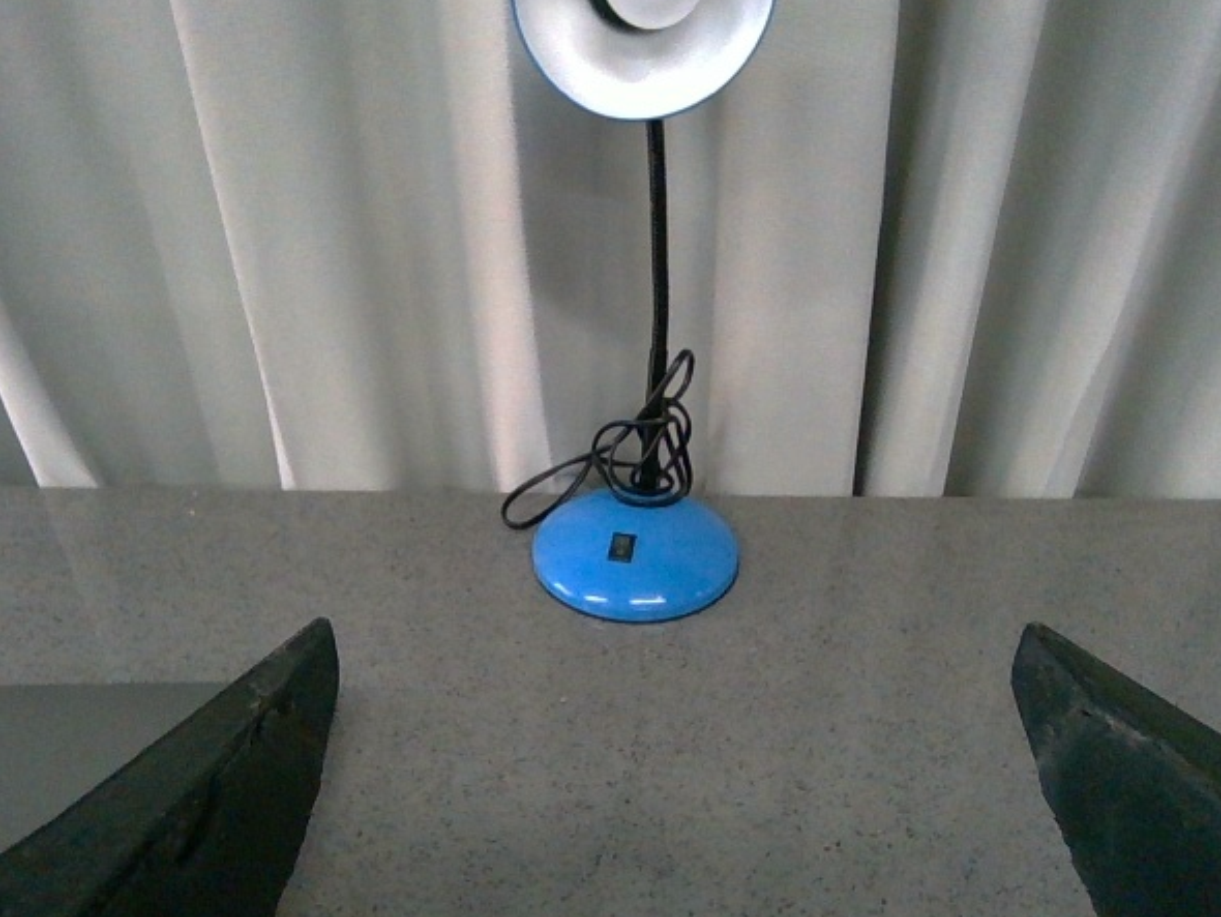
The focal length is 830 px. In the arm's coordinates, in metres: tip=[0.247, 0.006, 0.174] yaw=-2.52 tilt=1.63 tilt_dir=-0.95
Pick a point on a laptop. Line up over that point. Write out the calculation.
Laptop: at (15, 750)
Going straight down, the gripper lands: below the image
Gap right in the image ≈ -0.304 m
Gap up in the image ≈ 0.218 m
Image right, in the arm's axes = (cos(yaw), sin(yaw)) = (cos(-2.52), sin(-2.52)) = (-0.813, -0.582)
Image up, in the arm's axes = (-sin(yaw), cos(yaw)) = (0.582, -0.813)
Move = gap right · image right + gap up · image up = -0.304 · (-0.813, -0.582) + 0.218 · (0.582, -0.813) = (0.374, 0.000) m
Goal = tip + move = (0.247, 0.006) + (0.374, 0.000) = (0.621, 0.006) m
Distance to move = √(0.374² + 0.000²) = 0.374 m
Already lined up (within 0.02 m)? 0.374 ≥ 0.02, so no
